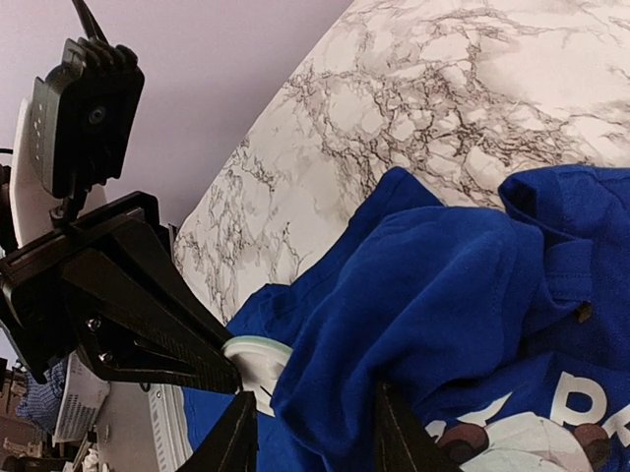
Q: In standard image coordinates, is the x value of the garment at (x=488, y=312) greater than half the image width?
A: yes
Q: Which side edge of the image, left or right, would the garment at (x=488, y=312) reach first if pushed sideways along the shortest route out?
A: right
